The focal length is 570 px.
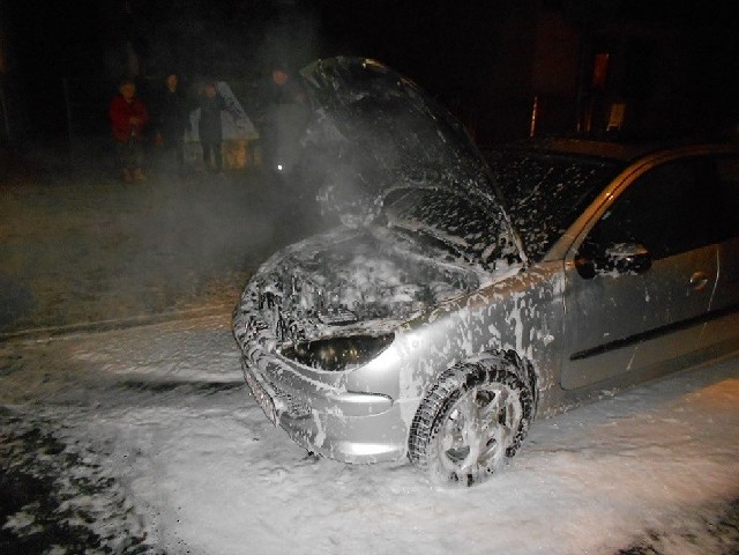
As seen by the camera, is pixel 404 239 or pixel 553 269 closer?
pixel 553 269

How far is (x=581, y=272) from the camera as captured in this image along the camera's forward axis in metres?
2.99

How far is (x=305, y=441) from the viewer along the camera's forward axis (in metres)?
2.83

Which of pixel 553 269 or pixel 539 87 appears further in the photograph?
pixel 539 87

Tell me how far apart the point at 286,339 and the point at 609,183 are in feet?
6.53

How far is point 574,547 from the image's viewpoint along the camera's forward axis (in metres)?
2.57

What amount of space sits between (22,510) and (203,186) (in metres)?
7.90

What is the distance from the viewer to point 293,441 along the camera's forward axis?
3143mm

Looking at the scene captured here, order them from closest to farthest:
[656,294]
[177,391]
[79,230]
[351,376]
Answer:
[351,376], [656,294], [177,391], [79,230]

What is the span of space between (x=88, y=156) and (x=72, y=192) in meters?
2.23

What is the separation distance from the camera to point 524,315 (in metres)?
2.85

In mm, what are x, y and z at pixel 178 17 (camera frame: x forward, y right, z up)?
(11523, -3853, 5226)

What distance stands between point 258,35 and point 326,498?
10920 millimetres

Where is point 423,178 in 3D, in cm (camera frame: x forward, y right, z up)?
(339, 32, 59)

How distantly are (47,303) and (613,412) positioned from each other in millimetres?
4812

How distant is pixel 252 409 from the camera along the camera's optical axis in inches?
145

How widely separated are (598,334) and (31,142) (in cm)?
1496

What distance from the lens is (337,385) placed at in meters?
2.66

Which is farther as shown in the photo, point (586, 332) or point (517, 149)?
point (517, 149)

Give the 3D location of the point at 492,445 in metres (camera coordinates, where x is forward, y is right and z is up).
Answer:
(2.99, 0.64, -0.88)

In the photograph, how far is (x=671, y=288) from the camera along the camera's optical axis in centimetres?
333

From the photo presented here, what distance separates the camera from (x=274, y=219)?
26.8 feet

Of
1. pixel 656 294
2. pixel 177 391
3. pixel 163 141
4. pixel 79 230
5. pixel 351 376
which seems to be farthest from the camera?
pixel 163 141
